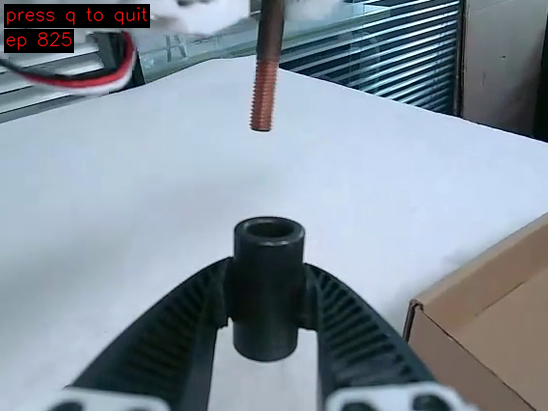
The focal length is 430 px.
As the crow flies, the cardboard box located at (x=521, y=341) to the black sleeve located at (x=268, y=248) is 18 cm.
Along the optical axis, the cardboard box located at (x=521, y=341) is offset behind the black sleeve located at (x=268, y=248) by 11 cm.
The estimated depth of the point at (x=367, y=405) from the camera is 8 cm.
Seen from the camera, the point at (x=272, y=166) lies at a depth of 38 cm.
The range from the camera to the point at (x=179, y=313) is 11 cm.
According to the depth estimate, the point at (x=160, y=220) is 32 cm from the camera.
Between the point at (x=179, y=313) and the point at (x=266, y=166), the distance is 28 cm.
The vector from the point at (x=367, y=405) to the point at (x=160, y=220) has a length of 26 cm.
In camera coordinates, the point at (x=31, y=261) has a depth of 29 cm.
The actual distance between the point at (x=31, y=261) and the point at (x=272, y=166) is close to 20 cm.
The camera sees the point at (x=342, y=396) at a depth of 8 cm.
